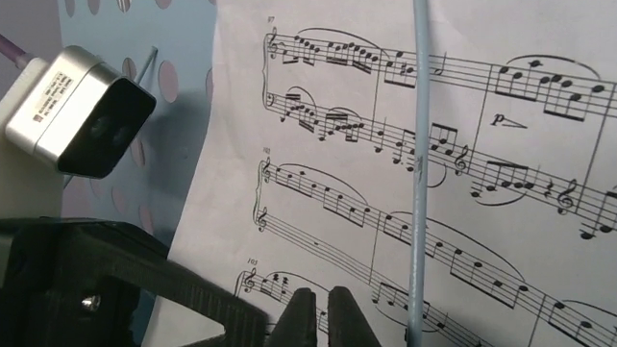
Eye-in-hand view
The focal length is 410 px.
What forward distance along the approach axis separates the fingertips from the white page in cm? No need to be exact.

In the gripper's forward direction, the gap from the tips to the white page measures 1 centimeter.

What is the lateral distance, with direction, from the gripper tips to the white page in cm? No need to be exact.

The lateral move that lines the hand up with the white page is 6 centimeters right.

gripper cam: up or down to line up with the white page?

To point right at the white page, the image-frame shift for the gripper is up.

